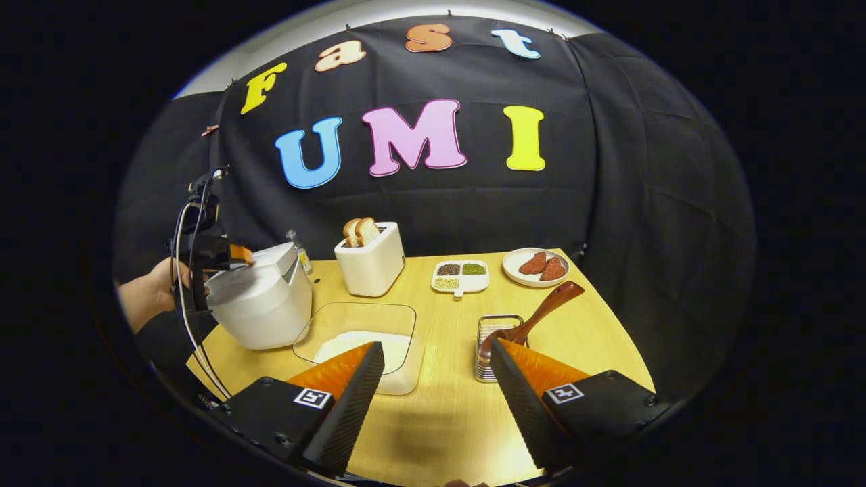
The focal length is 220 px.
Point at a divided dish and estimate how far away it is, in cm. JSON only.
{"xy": [460, 276], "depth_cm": 60.9}
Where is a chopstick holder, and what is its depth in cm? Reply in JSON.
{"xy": [484, 373], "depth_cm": 29.0}
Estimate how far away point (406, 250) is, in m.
0.878
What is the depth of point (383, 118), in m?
0.646
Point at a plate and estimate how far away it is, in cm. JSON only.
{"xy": [515, 262], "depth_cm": 63.9}
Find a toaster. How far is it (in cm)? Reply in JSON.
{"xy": [371, 260], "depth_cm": 53.8}
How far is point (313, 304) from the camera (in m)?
0.557
